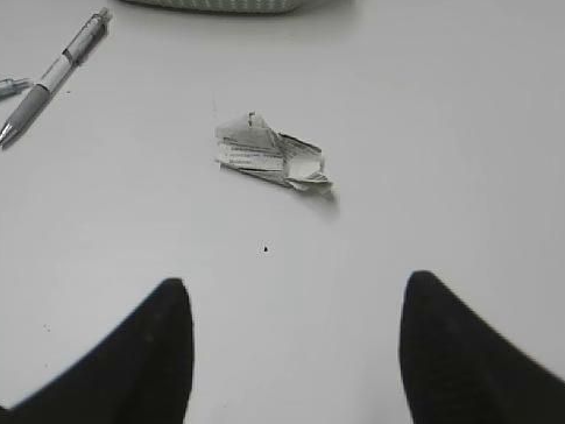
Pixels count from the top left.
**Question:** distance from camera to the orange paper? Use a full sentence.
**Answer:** I can't spot any orange paper.

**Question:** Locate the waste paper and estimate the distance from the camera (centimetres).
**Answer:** (272,155), 38.6 cm

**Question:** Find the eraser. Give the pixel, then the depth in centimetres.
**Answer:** I can't tell, because I don't see any eraser.

